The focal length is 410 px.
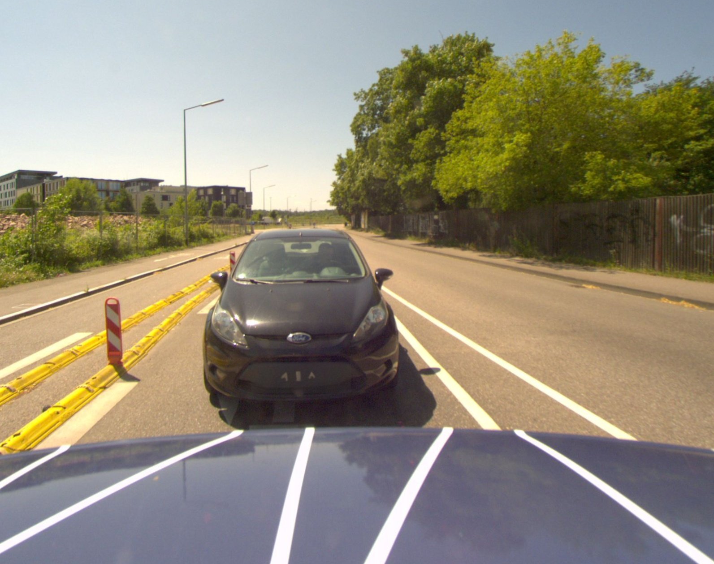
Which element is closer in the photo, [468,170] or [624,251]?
[624,251]

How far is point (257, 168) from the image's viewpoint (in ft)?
165

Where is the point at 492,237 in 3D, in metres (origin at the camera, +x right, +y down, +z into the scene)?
(6.27, -2.19, 20.12)

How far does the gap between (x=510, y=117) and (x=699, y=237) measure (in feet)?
21.3

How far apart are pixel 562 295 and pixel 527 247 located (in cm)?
652

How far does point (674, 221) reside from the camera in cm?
1140

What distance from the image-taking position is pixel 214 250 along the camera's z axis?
23.1 metres

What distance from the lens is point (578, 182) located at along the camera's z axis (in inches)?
628

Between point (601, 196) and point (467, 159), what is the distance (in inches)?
228

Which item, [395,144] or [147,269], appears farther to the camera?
[395,144]

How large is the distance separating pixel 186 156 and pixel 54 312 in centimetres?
1758

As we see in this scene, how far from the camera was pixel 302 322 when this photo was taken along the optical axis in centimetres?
332

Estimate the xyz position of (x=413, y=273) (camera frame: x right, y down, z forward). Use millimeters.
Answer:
(1704, -343, 13520)

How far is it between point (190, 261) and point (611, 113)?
56.8 ft

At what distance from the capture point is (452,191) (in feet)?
63.8

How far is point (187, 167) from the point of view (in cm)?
2267

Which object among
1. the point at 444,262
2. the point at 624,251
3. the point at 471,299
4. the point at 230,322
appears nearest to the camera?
the point at 230,322

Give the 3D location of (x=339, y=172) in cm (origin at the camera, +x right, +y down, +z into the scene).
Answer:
(-299, -1697, 6164)

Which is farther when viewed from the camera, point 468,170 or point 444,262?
point 444,262

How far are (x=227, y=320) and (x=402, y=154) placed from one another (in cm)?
2333

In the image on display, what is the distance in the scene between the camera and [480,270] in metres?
15.0

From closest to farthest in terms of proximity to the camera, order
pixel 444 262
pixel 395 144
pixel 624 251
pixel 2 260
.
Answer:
pixel 2 260, pixel 624 251, pixel 444 262, pixel 395 144

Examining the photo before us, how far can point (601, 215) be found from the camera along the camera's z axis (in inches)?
539
